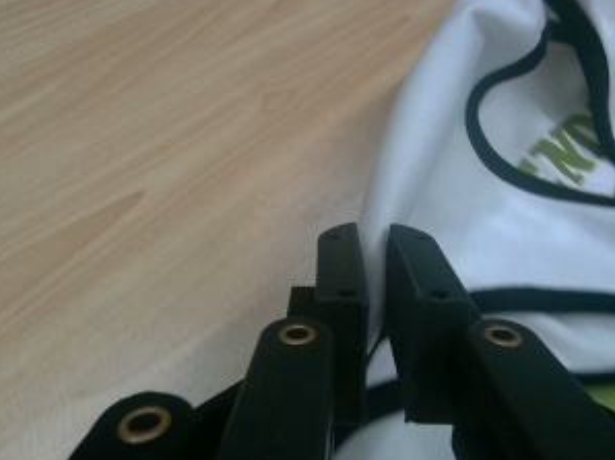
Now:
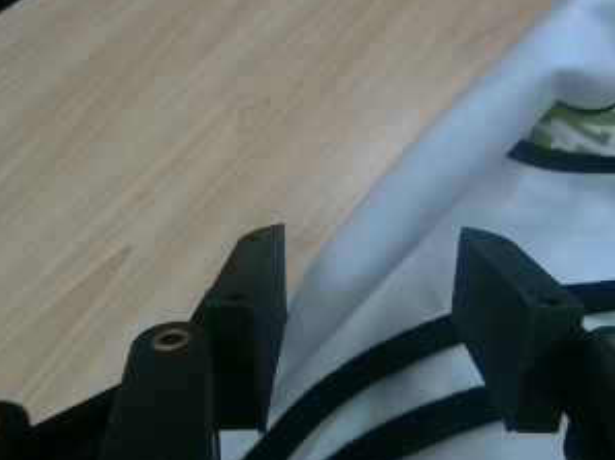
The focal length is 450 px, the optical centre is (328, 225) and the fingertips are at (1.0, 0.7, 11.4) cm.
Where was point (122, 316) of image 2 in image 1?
[129, 251]
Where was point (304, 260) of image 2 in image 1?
[309, 232]
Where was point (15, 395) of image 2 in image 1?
[10, 303]
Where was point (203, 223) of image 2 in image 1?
[218, 184]
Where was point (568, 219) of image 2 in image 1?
[542, 236]
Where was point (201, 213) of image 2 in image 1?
[217, 175]
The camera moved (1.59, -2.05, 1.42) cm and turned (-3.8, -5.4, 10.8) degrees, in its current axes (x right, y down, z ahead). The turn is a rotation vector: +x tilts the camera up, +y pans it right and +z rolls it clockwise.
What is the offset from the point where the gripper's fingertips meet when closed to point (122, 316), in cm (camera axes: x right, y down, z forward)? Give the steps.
In image 1: (129, 251)
Lens distortion: small
Corrected for the turn = (129, 251) rotated by (3.8, 5.4, -10.8) degrees = (184, 252)
Disparity in y = 252 - 316 = -64 px
Pixels from centre = 252 - 225 = 27 px
Depth = (focal length × move down - pixels from centre × move ahead) / disparity = (450 × (-2.05) - 27 × 1.42) / (-64) = (-922.5 - 38.34) / (-64) = -960.84 / (-64) = 15.0 cm
Right of the camera = (x - centre x) × depth / focal length = (122 - 328) × 15.0 / 450 = -6.9 cm
Down from the camera = (y - centre y) × depth / focal length = (316 - 225) × 15.0 / 450 = 3.0 cm
From the fingertips = (right, down, depth) - fingertips = (-6.9, 3.0, 15.0) - (1.0, 0.7, 11.4) = (-7.9, 2.3, 3.6) cm
Between the fingers? no
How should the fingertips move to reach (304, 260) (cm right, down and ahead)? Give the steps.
In image 1: (309, 232)
Lens distortion: small
Corrected for the turn = (309, 232) rotated by (3.8, 5.4, -10.8) degrees = (350, 202)
Disparity in y = 202 - 260 = -58 px
Pixels from centre = 202 - 225 = -23 px
Depth = (focal length × move down - pixels from centre × move ahead) / disparity = (450 × (-2.05) - (-23) × 1.42) / (-58) = (-922.5 - (-32.66)) / (-58) = -889.84 / (-58) = 15.3 cm
Right of the camera = (x - centre x) × depth / focal length = (304 - 328) × 15.3 / 450 = -0.8 cm
Down from the camera = (y - centre y) × depth / focal length = (260 - 225) × 15.3 / 450 = 1.2 cm
From the fingertips = (right, down, depth) - fingertips = (-0.8, 1.2, 15.3) - (1.0, 0.7, 11.4) = (-1.8, 0.5, 3.9) cm
Between the fingers? no
